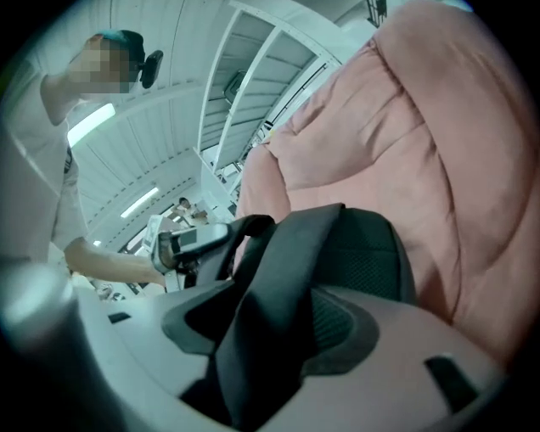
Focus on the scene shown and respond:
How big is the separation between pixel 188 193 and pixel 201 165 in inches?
53.80

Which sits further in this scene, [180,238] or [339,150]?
[339,150]

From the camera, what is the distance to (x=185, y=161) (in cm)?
322.8

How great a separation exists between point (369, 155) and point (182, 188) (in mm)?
5469

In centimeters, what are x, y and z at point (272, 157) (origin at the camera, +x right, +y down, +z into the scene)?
(1.0, -19.1, 39.6)

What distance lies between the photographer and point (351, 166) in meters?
0.210

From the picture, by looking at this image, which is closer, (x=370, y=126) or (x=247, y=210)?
(x=370, y=126)

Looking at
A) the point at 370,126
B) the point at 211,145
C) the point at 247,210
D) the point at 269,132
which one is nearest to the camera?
the point at 370,126

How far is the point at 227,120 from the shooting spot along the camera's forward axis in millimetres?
1007

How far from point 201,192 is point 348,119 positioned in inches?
210.88

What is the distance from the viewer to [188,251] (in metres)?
0.156

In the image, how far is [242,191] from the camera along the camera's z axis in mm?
416

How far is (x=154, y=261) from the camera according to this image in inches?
6.04

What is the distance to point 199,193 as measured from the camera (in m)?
4.598

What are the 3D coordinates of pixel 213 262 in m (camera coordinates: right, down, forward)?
(-0.072, 0.060, 0.151)

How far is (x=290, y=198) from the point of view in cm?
36.2

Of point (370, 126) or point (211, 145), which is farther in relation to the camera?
point (211, 145)

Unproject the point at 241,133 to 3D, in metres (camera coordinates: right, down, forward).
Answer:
(-0.347, -1.006, 1.388)

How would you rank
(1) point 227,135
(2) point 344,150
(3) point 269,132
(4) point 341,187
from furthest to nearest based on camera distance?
1. (1) point 227,135
2. (3) point 269,132
3. (4) point 341,187
4. (2) point 344,150

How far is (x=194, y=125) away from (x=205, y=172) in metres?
2.742

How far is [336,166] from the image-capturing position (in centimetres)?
23.1

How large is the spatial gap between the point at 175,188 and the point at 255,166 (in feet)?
17.047

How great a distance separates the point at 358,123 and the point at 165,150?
11.688ft
